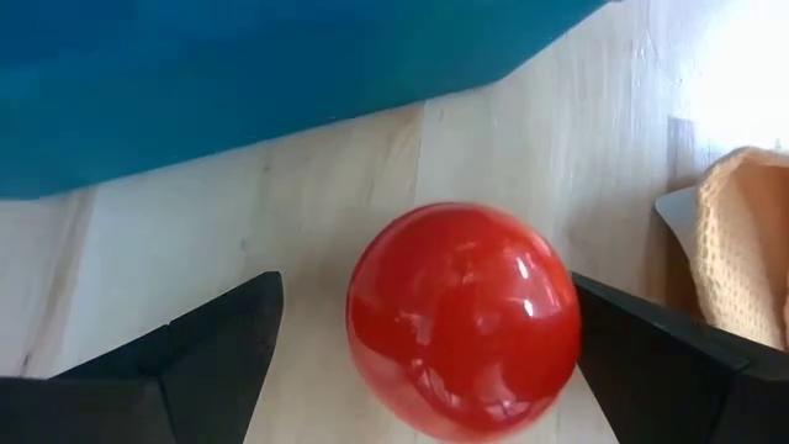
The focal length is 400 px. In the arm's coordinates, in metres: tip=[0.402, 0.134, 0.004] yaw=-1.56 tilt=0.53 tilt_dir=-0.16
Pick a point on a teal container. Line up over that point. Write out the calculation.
Teal container: pixel (149, 84)
Going straight down, the gripper lands at: (430, 289)
Offset right in the image ≈ -0.055 m
Offset up in the image ≈ 0.033 m
Image right, in the arm's axes = (cos(yaw), sin(yaw)) = (cos(-1.56), sin(-1.56)) = (0.011, -1.000)
Image up, in the arm's axes = (-sin(yaw), cos(yaw)) = (1.000, 0.011)
Move = offset right * image right + offset up * image up = -0.055 * (0.011, -1.000) + 0.033 * (1.000, 0.011) = (0.032, 0.055) m
Target = tip + move = (0.402, 0.134) + (0.032, 0.055) = (0.434, 0.189) m
Distance to move = sqrt(0.032^2 + 0.055^2) = 0.064 m
Lined up already (within 0.02 m)? 0.064 >= 0.02, so no
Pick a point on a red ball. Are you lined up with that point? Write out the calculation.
Red ball: pixel (464, 315)
Going straight down, the gripper lands at: (430, 289)
Offset right in the image ≈ 0.001 m
Offset up in the image ≈ -0.005 m
Image right, in the arm's axes = (cos(yaw), sin(yaw)) = (cos(-1.56), sin(-1.56)) = (0.011, -1.000)
Image up, in the arm's axes = (-sin(yaw), cos(yaw)) = (1.000, 0.011)
Move = offset right * image right + offset up * image up = 0.001 * (0.011, -1.000) + (-0.005) * (1.000, 0.011) = (-0.005, -0.001) m
Target = tip + move = (0.402, 0.134) + (-0.005, -0.001) = (0.397, 0.133) m
Distance to move = sqrt((-0.005)^2 + (-0.001)^2) = 0.005 m
Lined up (within 0.02 m)? 0.005 < 0.02, so yes
